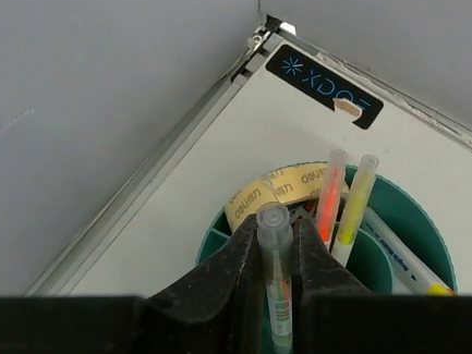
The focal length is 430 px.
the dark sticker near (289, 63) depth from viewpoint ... 394 millimeters.
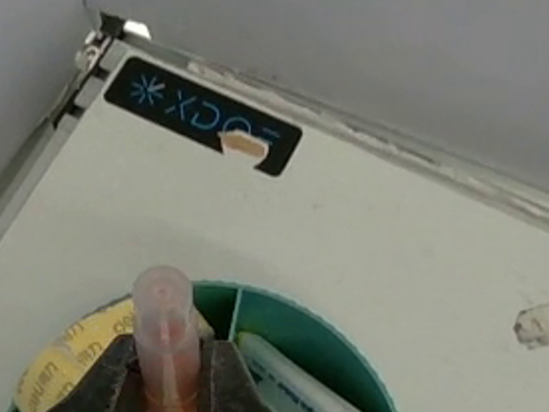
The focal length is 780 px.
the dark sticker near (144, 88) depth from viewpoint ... 442 millimeters.
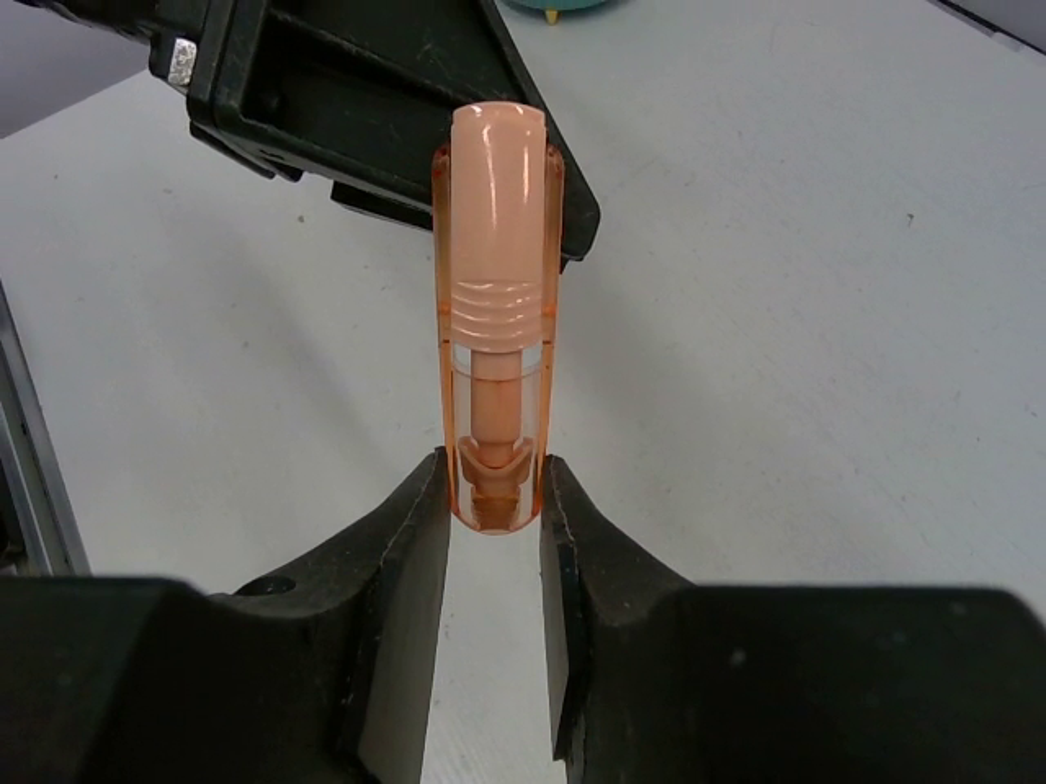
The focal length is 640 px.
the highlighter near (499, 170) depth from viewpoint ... 125 millimeters.
